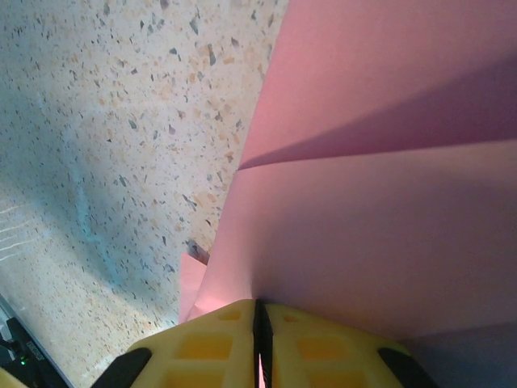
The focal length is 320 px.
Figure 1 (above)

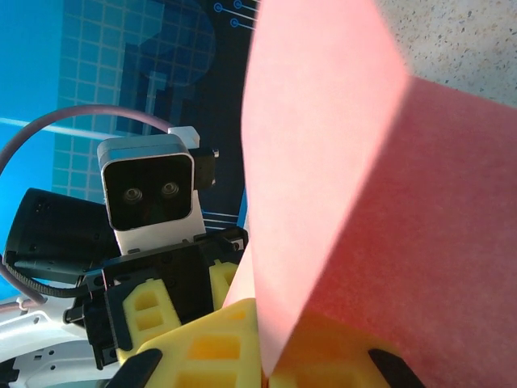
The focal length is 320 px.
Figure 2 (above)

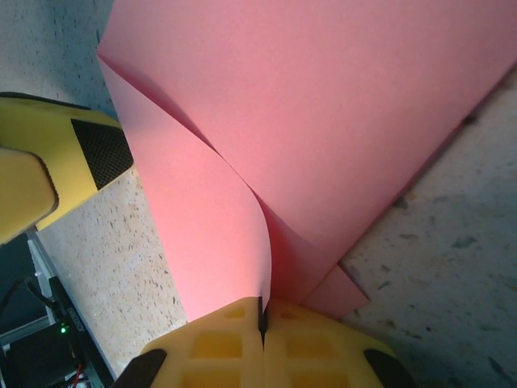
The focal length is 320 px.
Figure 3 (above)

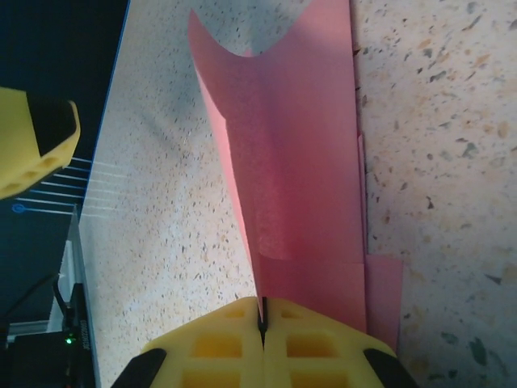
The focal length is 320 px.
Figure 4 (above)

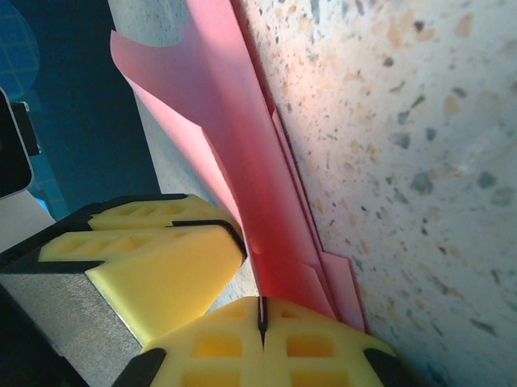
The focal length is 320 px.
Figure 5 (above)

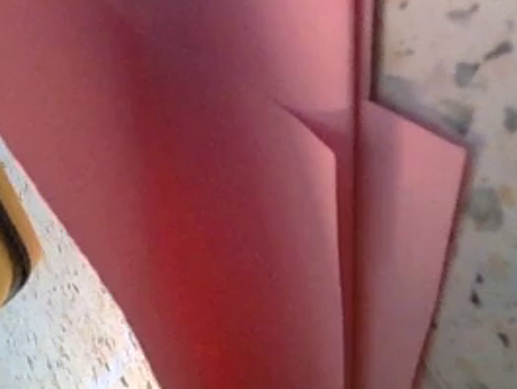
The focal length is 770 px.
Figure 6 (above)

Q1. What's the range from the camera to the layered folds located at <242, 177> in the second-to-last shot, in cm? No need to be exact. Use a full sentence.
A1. The layered folds located at <242, 177> in the second-to-last shot has a depth from the camera of 10 cm.

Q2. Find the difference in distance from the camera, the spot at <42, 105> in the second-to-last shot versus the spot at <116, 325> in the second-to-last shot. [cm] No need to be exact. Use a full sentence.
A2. Compared with the spot at <116, 325> in the second-to-last shot, the spot at <42, 105> in the second-to-last shot is farther from the lens by 44 cm.

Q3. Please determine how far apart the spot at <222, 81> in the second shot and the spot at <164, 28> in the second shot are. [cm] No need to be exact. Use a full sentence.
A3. Between the spot at <222, 81> in the second shot and the spot at <164, 28> in the second shot, the distance is 16 cm.

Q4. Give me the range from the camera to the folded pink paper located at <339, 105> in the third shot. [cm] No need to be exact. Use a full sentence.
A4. The photo places the folded pink paper located at <339, 105> in the third shot at a depth of 6 cm.

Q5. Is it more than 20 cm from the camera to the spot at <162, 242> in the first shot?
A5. nope

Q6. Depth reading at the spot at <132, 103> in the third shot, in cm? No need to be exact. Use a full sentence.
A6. By my estimate, the spot at <132, 103> in the third shot is 12 cm from the camera.

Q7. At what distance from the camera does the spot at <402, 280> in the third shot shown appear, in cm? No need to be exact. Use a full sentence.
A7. Relative to the camera, the spot at <402, 280> in the third shot shown sits at a depth of 6 cm.

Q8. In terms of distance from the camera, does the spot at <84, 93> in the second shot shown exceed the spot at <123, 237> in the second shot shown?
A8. yep

